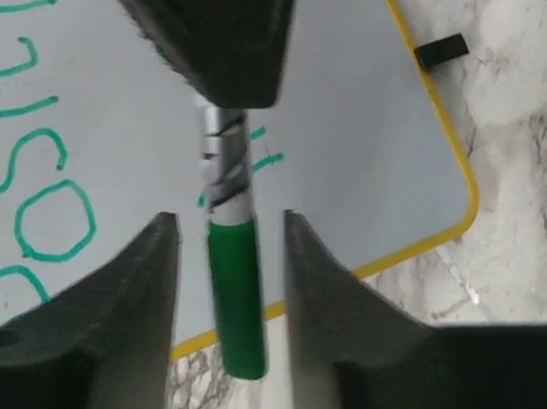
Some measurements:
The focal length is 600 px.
Width of the green marker cap seen at x=234, y=273 please.
About 1.0 cm, judging by the image.
Between the whiteboard seen at x=7, y=112 and the green marker cap seen at x=234, y=273, what's closest to the camera?
The green marker cap is the nearer one.
